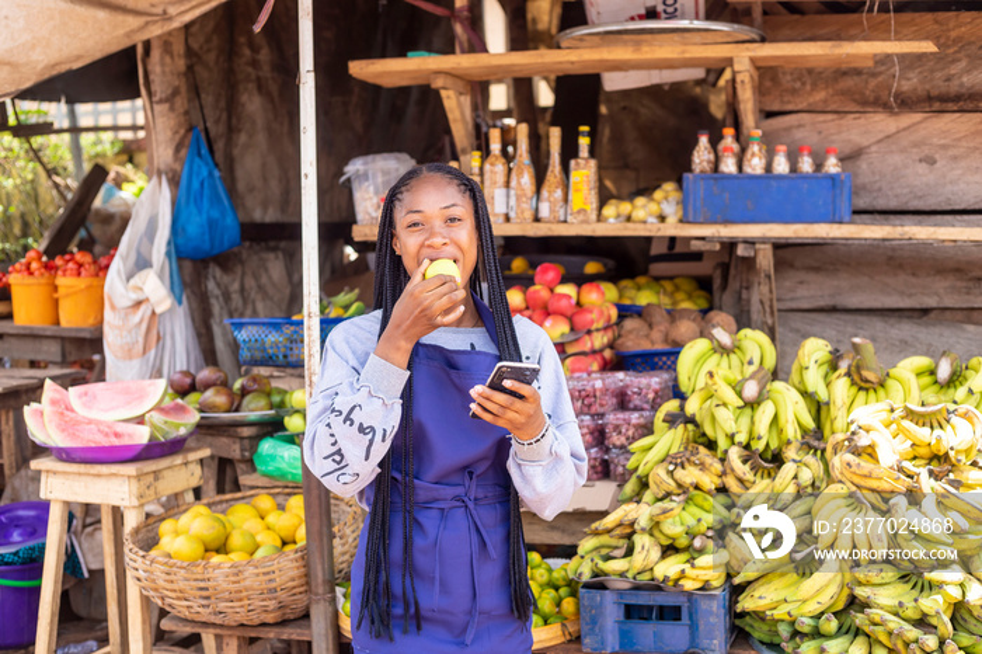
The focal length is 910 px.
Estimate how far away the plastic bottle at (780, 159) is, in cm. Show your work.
Edge pixels: (780, 144), (780, 174)
Physical span ≈ 12.7 cm
Span in the image = 174 − 144 = 30 px
Depth = focal length × physical span ÷ span in the image = 910 × 12.7 ÷ 30 = 385.2 cm
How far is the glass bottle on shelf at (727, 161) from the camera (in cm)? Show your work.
Edge pixels: (728, 144), (728, 174)
Physical span ≈ 12.6 cm
Span in the image = 174 − 144 = 30 px
Depth = focal length × physical span ÷ span in the image = 910 × 12.6 ÷ 30 = 382.2 cm
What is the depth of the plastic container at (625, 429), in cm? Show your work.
Edge pixels: (604, 429), (652, 429)
Physical span ≈ 18.5 cm
Span in the image = 652 − 604 = 48 px
Depth = focal length × physical span ÷ span in the image = 910 × 18.5 ÷ 48 = 350.7 cm
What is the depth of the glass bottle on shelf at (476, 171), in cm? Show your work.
Edge pixels: (477, 150), (476, 183)
Physical span ≈ 15.3 cm
Span in the image = √((477 − 476)² + (183 − 150)²) = 33 px
Depth = focal length × physical span ÷ span in the image = 910 × 15.3 ÷ 33 = 421.9 cm
